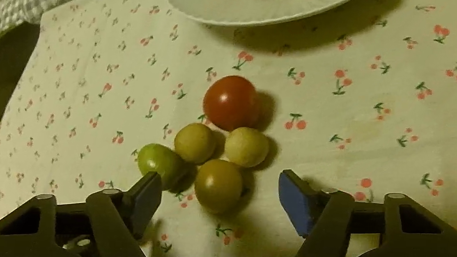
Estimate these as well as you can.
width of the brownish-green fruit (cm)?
2.9
